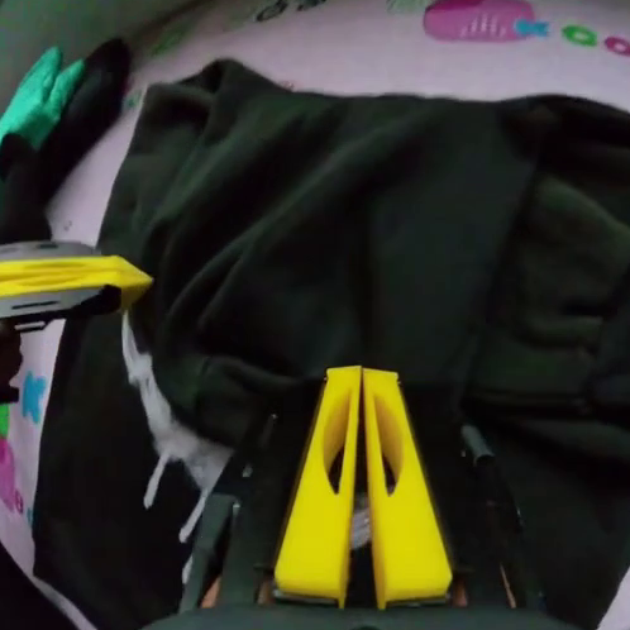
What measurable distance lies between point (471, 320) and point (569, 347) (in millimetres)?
61

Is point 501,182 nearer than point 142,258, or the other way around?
point 501,182

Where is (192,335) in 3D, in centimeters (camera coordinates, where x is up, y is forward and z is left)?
(-1.4, 25.8, 9.1)

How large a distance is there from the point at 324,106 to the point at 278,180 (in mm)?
79

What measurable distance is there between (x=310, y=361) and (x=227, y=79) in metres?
0.297

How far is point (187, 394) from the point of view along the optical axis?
25.0cm

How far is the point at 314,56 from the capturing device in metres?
0.379

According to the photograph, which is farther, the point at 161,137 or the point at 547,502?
the point at 161,137

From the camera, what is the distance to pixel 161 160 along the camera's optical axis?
349 millimetres

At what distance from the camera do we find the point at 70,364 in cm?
38.7

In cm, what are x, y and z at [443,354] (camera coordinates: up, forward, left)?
(-2.1, 18.7, -7.1)

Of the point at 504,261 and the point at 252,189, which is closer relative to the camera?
the point at 504,261

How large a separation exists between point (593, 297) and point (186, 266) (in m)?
0.286

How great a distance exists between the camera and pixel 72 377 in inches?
15.06

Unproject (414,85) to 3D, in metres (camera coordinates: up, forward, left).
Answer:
(0.230, 0.306, -0.089)

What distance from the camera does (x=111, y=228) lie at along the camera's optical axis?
1.202ft

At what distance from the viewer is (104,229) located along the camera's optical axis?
0.375 m

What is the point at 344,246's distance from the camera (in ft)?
0.739

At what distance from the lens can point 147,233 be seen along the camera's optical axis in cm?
30.9

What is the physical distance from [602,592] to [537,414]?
0.131 m

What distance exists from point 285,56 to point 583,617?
0.622m
